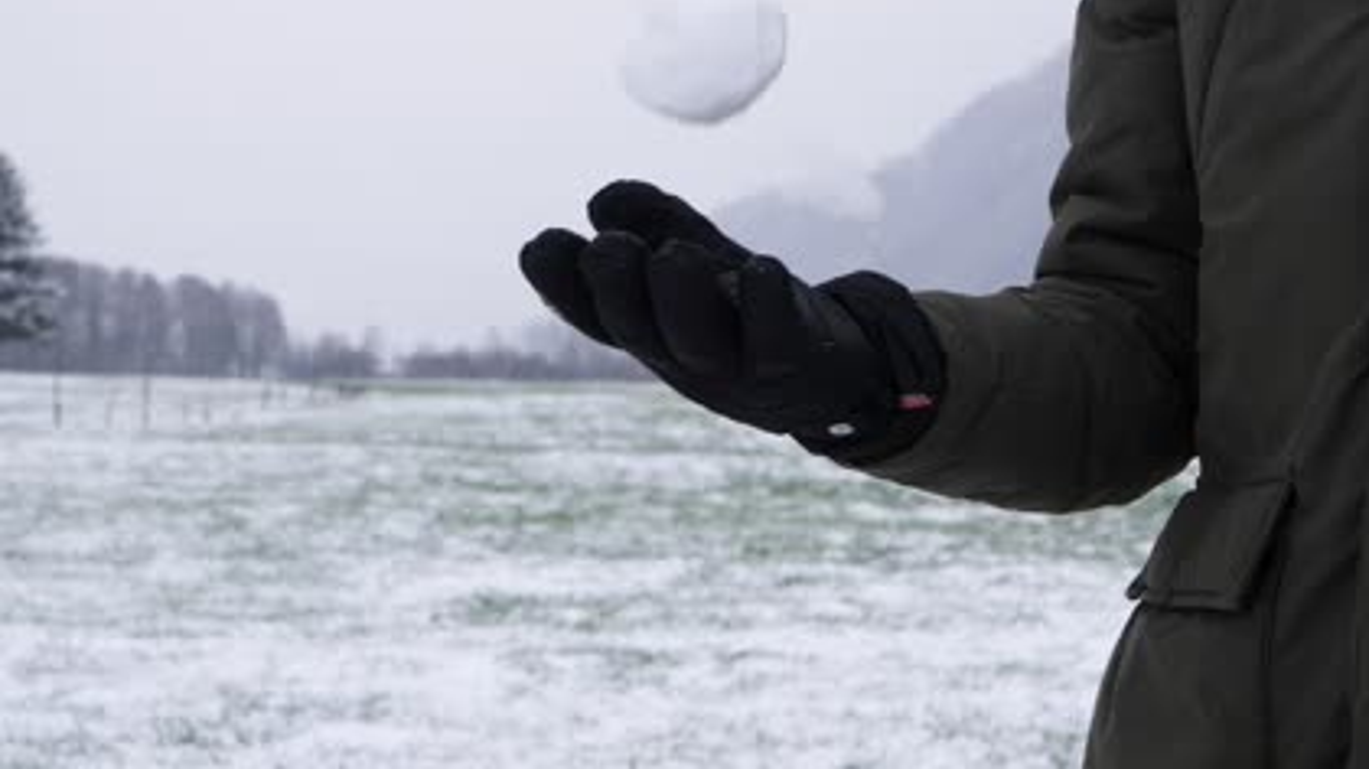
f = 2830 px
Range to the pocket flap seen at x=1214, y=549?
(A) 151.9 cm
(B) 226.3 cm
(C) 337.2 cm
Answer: (A)
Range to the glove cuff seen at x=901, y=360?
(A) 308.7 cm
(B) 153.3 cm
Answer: (B)
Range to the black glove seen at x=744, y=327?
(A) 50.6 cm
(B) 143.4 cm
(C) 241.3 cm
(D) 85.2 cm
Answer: (B)
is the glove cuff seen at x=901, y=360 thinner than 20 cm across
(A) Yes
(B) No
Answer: (A)
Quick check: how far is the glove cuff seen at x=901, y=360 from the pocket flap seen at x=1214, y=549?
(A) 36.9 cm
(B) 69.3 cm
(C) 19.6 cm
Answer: (C)
